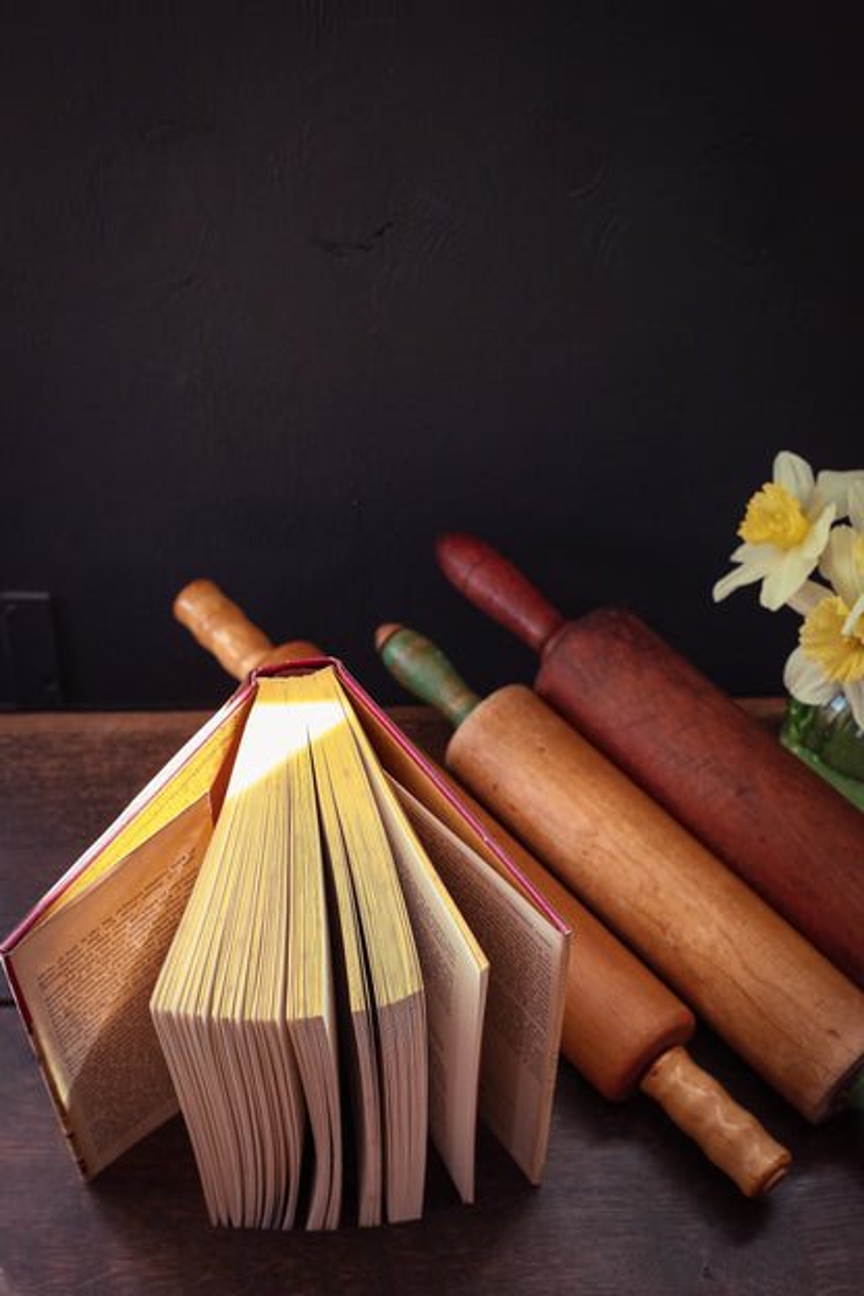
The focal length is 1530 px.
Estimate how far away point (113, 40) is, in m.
0.95
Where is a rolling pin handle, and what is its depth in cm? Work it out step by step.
Position in the image: (715, 1122)
Opposite edges: (655, 1060), (777, 1182)
Apparent size = sqrt((777 - 655)^2 + (1182 - 1060)^2) = 173 px
True size: about 8.2 cm
Distance from the camera = focal length * true size / apparent size = 1530 * 8.2 / 173 = 72.5 cm
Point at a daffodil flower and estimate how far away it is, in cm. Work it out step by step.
Position in the image: (786, 530)
Opposite edges: (719, 599), (823, 472)
Apparent size = sqrt((823 - 719)^2 + (599 - 472)^2) = 164 px
True size: about 8.6 cm
Distance from the camera = focal length * true size / apparent size = 1530 * 8.6 / 164 = 80.2 cm
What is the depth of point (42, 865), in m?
0.89
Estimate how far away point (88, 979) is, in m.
0.67
